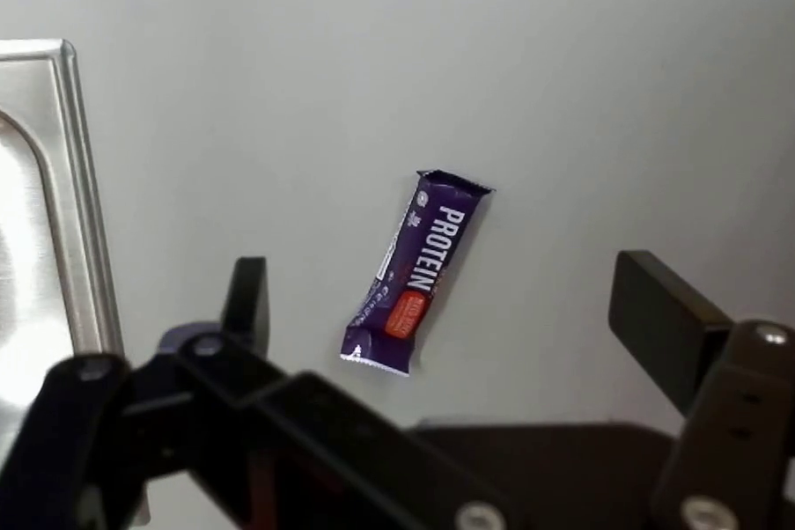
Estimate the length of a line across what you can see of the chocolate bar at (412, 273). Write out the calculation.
Actual size ≈ 13.5 cm
Edges: (370, 365), (457, 176)
Size in the image = √((457 − 370)² + (365 − 176)²) = 208 px
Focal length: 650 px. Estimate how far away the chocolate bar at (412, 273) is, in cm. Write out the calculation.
Distance = focal length × actual size ÷ size in the image = 650 × 13.5 ÷ 208 = 42.2 cm
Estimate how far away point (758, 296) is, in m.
0.43
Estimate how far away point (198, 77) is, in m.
0.39
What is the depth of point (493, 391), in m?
0.46
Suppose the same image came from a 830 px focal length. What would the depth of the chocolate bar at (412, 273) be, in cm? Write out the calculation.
Distance = focal length × actual size ÷ size in the image = 830 × 13.5 ÷ 208 = 53.9 cm
